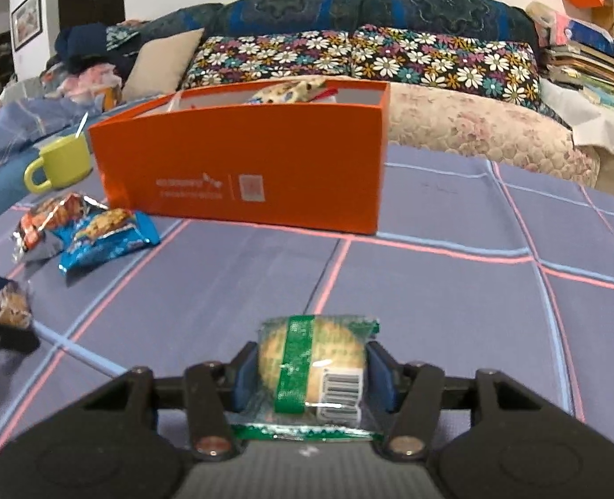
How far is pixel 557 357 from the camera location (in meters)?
0.145

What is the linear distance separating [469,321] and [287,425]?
12.7 centimetres

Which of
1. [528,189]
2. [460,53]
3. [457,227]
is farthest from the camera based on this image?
[460,53]

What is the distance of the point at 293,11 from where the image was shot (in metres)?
1.220

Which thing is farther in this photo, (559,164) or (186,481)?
(559,164)

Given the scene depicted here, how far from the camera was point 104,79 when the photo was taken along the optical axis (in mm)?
1242

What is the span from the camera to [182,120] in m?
0.236

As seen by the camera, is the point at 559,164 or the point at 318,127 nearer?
the point at 318,127

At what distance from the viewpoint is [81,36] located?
1149 mm

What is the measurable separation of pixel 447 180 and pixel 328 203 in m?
0.175

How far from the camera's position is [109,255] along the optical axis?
248mm

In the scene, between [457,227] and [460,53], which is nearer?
[457,227]

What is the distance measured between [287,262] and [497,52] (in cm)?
130.3

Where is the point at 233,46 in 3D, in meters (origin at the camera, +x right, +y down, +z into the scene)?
(-0.332, -0.917, 1.254)

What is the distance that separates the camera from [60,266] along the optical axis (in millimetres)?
221

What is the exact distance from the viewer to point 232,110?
22.1 cm

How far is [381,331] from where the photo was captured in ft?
0.588

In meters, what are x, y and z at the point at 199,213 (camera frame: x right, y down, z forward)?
(-0.098, -0.033, 0.289)

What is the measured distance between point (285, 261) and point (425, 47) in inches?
49.05

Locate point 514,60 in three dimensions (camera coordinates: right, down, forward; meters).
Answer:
(0.787, -0.742, 0.922)

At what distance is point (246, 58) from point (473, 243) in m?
1.326

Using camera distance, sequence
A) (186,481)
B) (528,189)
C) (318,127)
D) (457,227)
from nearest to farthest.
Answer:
(186,481) < (318,127) < (457,227) < (528,189)

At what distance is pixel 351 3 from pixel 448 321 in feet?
4.933
